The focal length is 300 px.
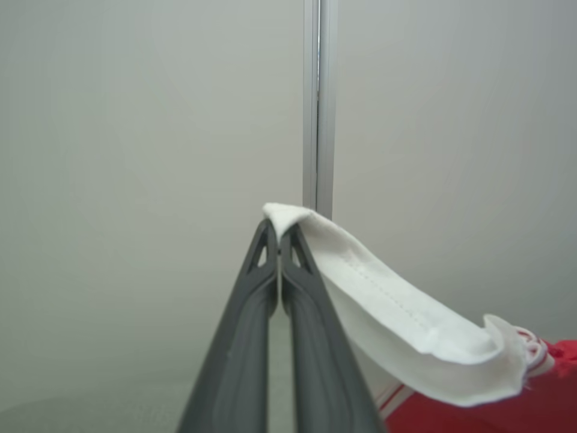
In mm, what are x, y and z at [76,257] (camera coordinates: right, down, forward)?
(-458, 89, 625)

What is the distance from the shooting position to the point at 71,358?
0.672 m

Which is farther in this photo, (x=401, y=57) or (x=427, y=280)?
(x=427, y=280)

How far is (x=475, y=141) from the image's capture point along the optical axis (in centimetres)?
68.1

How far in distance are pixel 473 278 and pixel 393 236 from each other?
26.6 cm

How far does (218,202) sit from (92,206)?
0.262m

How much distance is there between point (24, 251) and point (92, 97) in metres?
0.361

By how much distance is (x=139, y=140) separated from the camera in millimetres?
588

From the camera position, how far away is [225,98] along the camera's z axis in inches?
23.30

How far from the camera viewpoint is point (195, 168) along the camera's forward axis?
2.017 feet

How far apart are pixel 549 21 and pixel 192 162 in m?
0.886

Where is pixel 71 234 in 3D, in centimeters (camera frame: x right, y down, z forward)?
(-46.1, 3.9, 61.3)

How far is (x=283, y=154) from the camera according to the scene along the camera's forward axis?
0.632 m

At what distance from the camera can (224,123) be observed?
0.602m

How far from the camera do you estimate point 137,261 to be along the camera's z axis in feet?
2.111

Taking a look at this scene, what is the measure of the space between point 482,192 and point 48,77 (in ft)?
3.233

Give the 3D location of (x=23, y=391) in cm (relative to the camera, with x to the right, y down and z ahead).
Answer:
(-62.6, 41.6, 66.7)

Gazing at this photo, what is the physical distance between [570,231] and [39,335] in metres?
1.364

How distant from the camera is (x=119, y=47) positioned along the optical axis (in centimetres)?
54.6

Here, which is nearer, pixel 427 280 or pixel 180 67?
pixel 180 67
